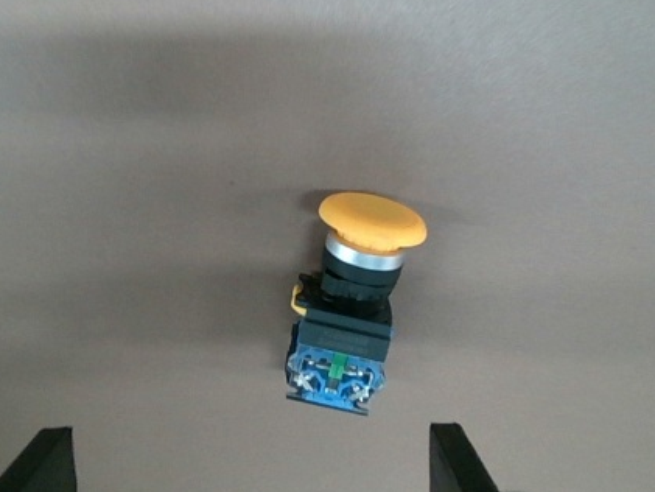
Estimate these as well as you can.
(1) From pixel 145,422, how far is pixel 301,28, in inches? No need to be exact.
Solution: The vector from pixel 145,422 to pixel 301,28 has a length of 7 in.
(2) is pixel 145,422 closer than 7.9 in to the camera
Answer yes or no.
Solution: No
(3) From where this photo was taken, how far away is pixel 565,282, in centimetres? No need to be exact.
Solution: The distance between the lens and pixel 565,282 is 24 cm.
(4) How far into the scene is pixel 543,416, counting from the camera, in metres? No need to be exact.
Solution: Pixel 543,416 appears at a camera distance of 0.27 m.
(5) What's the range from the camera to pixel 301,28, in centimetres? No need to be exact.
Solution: Pixel 301,28 is at a depth of 21 cm.
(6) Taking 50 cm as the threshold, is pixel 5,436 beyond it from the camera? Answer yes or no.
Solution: No
